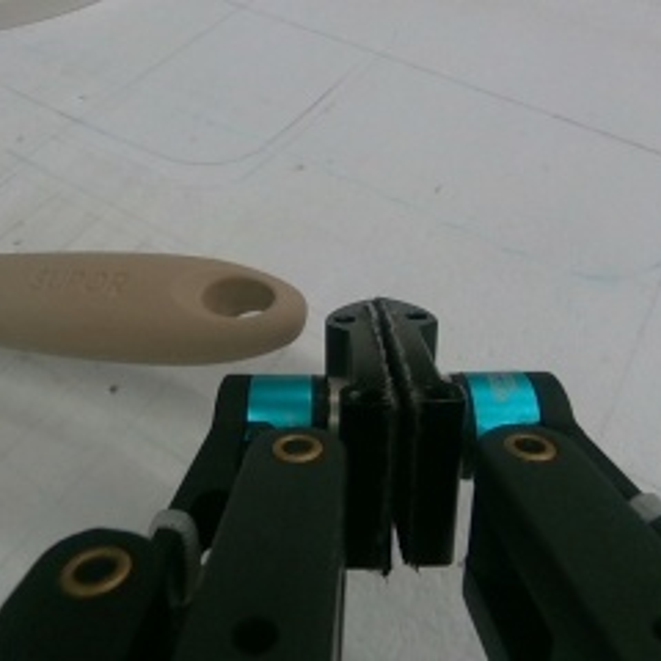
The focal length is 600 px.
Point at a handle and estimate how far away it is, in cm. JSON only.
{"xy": [100, 307], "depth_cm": 13.6}
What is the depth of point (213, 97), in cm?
22.6
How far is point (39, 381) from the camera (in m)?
0.155
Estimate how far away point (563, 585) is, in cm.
5.3
